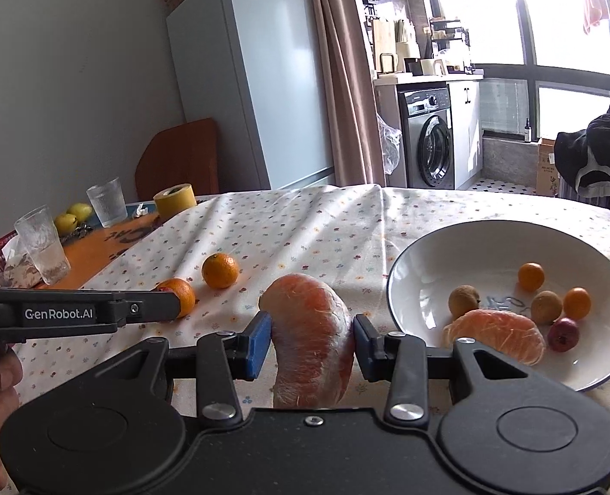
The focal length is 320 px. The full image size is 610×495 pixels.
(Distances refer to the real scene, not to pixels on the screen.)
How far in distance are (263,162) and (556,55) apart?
95.18 inches

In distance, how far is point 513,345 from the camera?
0.558 feet

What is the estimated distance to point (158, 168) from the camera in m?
1.186

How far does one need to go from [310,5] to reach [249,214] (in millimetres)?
1003

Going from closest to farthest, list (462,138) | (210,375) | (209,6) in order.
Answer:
(210,375), (209,6), (462,138)

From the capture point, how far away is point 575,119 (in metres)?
1.688

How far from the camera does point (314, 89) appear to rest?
43.62 inches

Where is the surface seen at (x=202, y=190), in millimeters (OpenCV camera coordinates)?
(-364, -202, 1090)

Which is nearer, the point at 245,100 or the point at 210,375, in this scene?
the point at 210,375

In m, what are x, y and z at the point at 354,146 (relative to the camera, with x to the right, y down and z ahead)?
(0.195, -0.401, 1.222)

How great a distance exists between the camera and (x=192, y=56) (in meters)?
1.054

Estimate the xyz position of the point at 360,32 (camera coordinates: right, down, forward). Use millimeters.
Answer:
(217, -867, 1072)

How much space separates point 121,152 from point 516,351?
1440mm

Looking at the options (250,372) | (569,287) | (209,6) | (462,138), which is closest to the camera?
(250,372)

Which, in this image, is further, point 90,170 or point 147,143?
point 147,143

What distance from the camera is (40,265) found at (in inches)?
16.25

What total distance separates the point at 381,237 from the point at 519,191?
235.1 cm

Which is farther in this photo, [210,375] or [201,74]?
[201,74]

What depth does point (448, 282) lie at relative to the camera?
258 mm

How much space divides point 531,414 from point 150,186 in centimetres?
136.8

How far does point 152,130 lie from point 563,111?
2807mm

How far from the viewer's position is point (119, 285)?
0.377m

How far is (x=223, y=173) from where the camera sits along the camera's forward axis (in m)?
1.220
